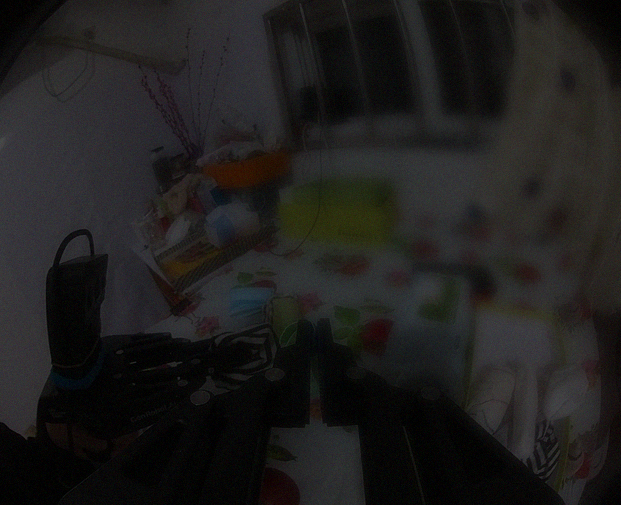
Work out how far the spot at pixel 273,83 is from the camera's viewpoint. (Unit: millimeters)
about 606 millimeters
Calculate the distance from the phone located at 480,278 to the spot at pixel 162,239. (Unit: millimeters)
about 915 millimeters
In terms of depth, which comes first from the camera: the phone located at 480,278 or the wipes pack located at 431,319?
the wipes pack
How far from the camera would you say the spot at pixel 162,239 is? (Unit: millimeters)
about 727 millimeters
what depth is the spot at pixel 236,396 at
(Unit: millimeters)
about 68 millimeters
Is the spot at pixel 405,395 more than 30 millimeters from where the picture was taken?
yes
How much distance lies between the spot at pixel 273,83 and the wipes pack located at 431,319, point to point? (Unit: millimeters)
about 786 millimeters
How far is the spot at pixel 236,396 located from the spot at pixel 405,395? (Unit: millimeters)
about 58 millimeters
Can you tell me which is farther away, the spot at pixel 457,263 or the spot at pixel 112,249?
the spot at pixel 112,249
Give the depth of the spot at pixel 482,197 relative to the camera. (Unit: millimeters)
about 435 millimeters
